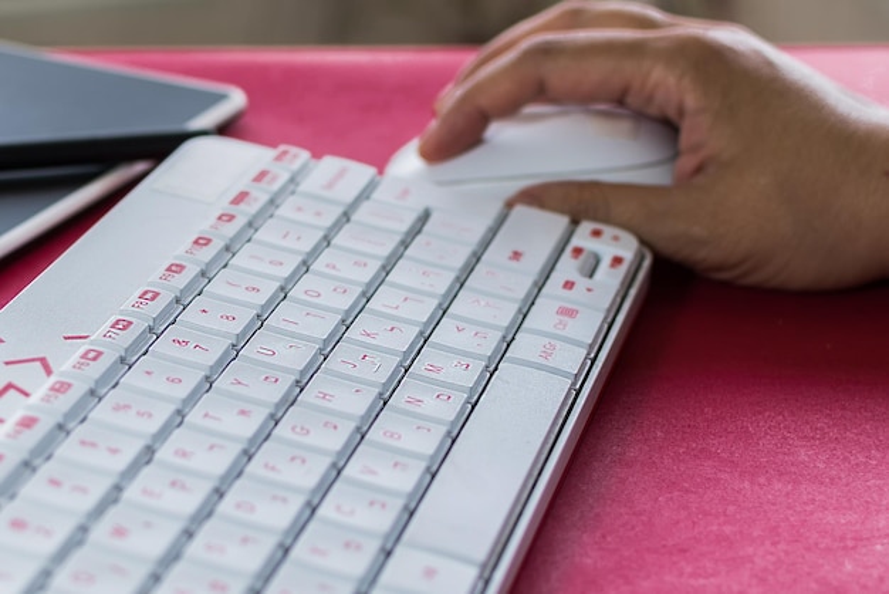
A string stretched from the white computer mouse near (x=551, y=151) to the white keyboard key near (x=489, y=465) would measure 15 cm.
